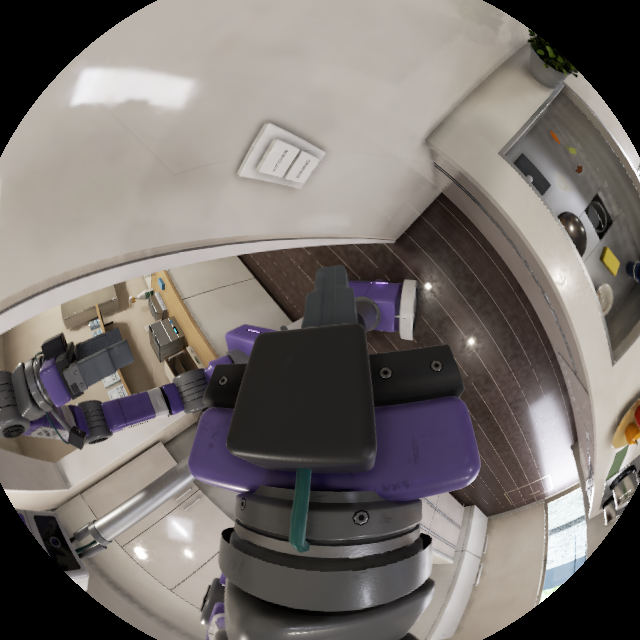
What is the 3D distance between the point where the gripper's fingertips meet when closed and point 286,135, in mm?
186

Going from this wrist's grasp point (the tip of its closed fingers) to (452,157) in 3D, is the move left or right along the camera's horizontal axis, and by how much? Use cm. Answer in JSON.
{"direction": "right", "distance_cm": 31.0}

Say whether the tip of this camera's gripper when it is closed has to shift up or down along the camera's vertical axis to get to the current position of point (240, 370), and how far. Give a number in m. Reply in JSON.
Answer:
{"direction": "down", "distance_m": 0.047}

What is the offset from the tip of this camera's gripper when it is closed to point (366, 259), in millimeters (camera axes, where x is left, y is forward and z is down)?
(-306, 1253, -384)

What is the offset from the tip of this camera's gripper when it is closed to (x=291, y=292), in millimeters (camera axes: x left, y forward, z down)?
(255, 1684, -209)

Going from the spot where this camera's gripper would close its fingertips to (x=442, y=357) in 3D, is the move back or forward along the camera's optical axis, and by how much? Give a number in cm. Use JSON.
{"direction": "back", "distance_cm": 9.0}

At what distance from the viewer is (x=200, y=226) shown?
0.22 m

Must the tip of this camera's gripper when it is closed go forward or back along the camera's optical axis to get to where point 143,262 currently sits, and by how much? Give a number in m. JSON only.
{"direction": "forward", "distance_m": 0.029}

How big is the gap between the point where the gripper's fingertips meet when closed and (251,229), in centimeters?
21.4

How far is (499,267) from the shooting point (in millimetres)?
960

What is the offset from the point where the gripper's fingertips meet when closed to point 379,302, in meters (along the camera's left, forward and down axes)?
(-0.296, 0.928, -0.063)

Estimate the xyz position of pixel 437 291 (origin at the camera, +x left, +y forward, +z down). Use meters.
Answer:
(-0.746, 1.228, -0.181)

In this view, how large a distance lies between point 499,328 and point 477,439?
1041 millimetres

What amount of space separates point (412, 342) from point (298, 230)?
1283 millimetres

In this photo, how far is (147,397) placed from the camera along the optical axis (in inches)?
15.53

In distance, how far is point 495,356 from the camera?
1117 millimetres

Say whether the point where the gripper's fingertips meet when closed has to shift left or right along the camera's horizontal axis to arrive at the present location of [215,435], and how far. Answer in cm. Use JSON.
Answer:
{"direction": "left", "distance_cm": 4.5}

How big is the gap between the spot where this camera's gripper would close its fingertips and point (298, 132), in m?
0.20

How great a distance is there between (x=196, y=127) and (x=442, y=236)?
1.34m

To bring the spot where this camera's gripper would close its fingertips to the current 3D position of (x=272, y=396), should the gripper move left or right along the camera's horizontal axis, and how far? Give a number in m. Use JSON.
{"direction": "left", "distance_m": 0.020}
